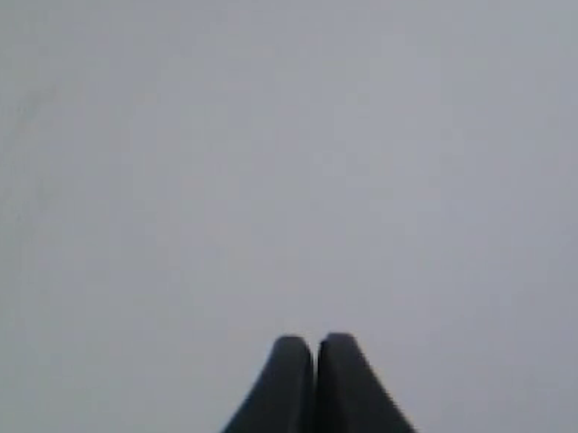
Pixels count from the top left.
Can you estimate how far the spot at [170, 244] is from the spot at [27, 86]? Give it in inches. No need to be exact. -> Somewhere around 4 in.
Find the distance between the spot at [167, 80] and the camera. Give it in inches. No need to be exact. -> 14 in, roughly.
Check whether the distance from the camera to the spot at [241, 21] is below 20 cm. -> nope
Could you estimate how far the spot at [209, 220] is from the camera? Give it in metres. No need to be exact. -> The camera is 0.35 m from the spot at [209, 220].
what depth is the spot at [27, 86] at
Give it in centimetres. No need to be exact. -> Looks like 37 cm.
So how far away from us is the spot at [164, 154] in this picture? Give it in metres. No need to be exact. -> Around 0.36 m.
